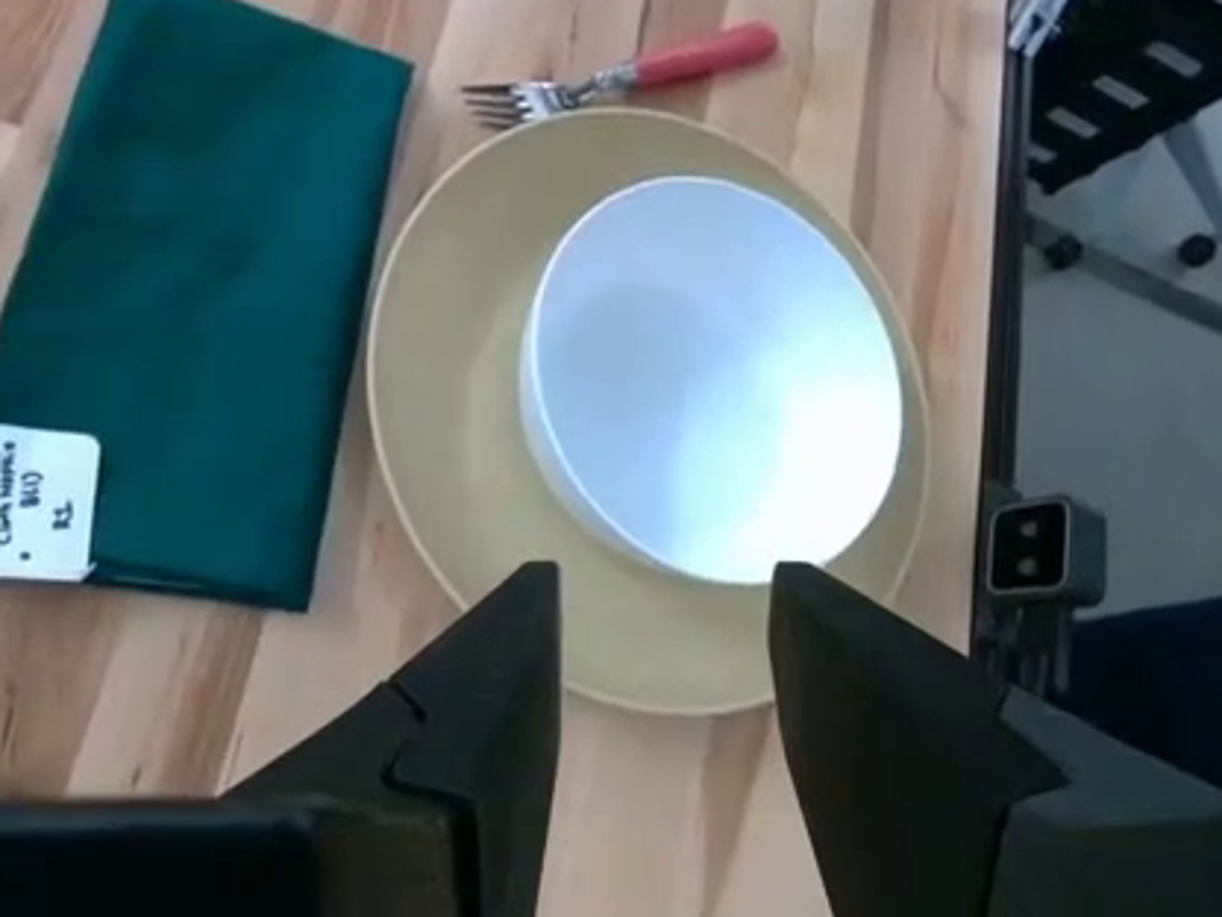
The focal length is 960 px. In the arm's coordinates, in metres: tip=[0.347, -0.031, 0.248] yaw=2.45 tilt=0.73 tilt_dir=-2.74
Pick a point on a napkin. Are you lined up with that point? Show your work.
Napkin: at (189, 289)
Spot straight below the gripper: (352, 690)
Offset right in the picture ~ -0.071 m
Offset up in the picture ~ 0.140 m
Picture right, in the arm's axes = (cos(yaw), sin(yaw)) = (cos(2.45), sin(2.45)) = (-0.770, 0.638)
Picture up, in the arm's axes = (-sin(yaw), cos(yaw)) = (-0.638, -0.770)
Move = offset right * picture right + offset up * picture up = -0.071 * (-0.770, 0.638) + 0.140 * (-0.638, -0.770) = (-0.035, -0.153) m
New position = tip + move = (0.347, -0.031) + (-0.035, -0.153) = (0.312, -0.184) m
Distance to move = sqrt((-0.035)**2 + (-0.153)**2) = 0.157 m
Lined up (within 0.02 m)? 0.157 >= 0.02, so no
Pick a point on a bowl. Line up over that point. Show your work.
Bowl: at (712, 389)
Spot straight below the gripper: (352, 690)
Offset right in the picture ~ 0.145 m
Offset up in the picture ~ 0.131 m
Picture right, in the arm's axes = (cos(yaw), sin(yaw)) = (cos(2.45), sin(2.45)) = (-0.770, 0.638)
Picture up, in the arm's axes = (-sin(yaw), cos(yaw)) = (-0.638, -0.770)
Move = offset right * picture right + offset up * picture up = 0.145 * (-0.770, 0.638) + 0.131 * (-0.638, -0.770) = (-0.195, -0.008) m
New position = tip + move = (0.347, -0.031) + (-0.195, -0.008) = (0.152, -0.039) m
Distance to move = sqrt((-0.195)**2 + (-0.008)**2) = 0.195 m
Lined up already (within 0.02 m)? 0.195 >= 0.02, so no
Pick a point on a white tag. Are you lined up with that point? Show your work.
White tag: at (39, 465)
Spot straight below the gripper: (352, 690)
Offset right in the picture ~ -0.108 m
Offset up in the picture ~ 0.068 m
Picture right, in the arm's axes = (cos(yaw), sin(yaw)) = (cos(2.45), sin(2.45)) = (-0.770, 0.638)
Picture up, in the arm's axes = (-sin(yaw), cos(yaw)) = (-0.638, -0.770)
Move = offset right * picture right + offset up * picture up = -0.108 * (-0.770, 0.638) + 0.068 * (-0.638, -0.770) = (0.040, -0.121) m
New position = tip + move = (0.347, -0.031) + (0.040, -0.121) = (0.387, -0.152) m
Distance to move = sqrt(0.040**2 + (-0.121)**2) = 0.127 m
Lined up (within 0.02 m)? 0.127 >= 0.02, so no
